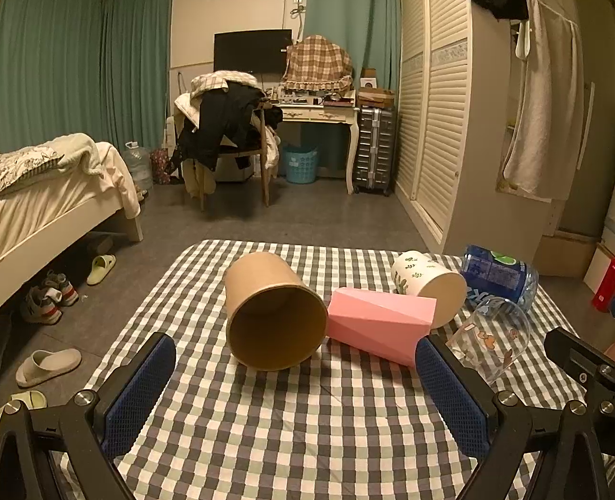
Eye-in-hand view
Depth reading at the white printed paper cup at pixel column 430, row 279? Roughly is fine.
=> Approx. 28 cm.
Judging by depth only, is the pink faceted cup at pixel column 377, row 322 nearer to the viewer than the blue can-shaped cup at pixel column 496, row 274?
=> Yes.
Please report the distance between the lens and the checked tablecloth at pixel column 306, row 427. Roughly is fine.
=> Approx. 20 cm.
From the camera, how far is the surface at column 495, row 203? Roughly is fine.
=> Approx. 116 cm.
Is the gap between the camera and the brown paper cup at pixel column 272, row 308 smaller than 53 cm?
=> Yes.
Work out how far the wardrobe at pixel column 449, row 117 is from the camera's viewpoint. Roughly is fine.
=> Approx. 132 cm.
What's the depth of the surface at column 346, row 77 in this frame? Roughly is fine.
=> Approx. 220 cm.
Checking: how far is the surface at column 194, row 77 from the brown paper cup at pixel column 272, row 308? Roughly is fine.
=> Approx. 296 cm.
